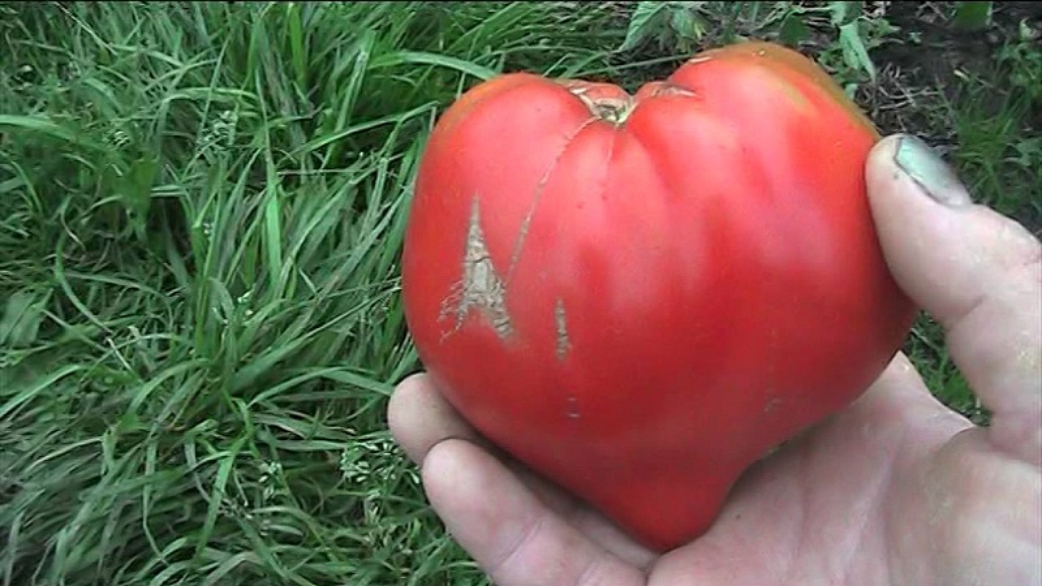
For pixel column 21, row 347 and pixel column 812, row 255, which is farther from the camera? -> pixel column 21, row 347
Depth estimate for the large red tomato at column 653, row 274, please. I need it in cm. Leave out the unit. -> 47.8
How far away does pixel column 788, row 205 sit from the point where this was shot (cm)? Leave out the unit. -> 48.3
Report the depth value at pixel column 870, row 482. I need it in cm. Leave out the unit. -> 55.0
